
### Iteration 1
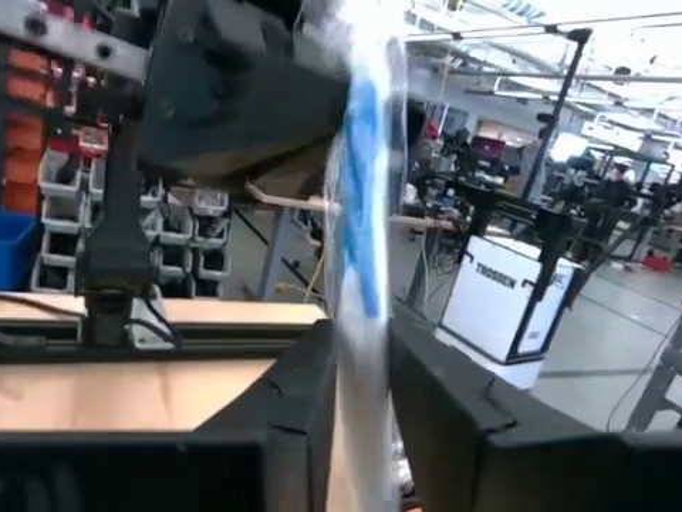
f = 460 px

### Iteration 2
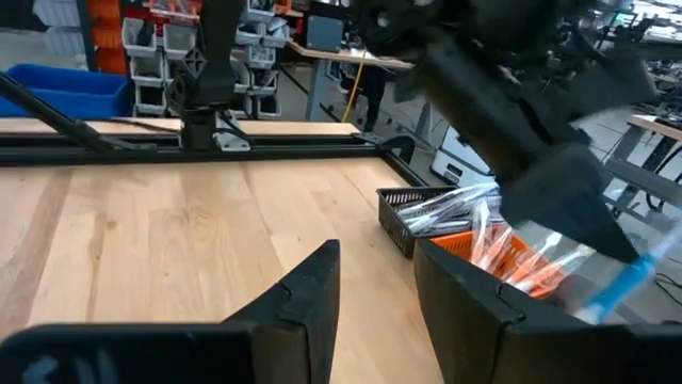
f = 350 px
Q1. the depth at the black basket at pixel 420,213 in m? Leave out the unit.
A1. 0.52

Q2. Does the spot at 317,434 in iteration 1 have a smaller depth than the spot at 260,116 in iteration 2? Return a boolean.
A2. True

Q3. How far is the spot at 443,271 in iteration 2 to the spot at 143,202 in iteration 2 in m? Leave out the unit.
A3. 0.48

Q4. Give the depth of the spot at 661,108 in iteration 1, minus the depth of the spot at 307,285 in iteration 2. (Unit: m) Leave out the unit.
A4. 4.58

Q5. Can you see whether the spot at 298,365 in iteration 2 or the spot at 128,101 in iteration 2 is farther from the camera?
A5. spot at 128,101 in iteration 2

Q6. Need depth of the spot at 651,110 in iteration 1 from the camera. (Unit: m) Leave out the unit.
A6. 4.69

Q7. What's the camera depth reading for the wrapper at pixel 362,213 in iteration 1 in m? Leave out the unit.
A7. 0.10

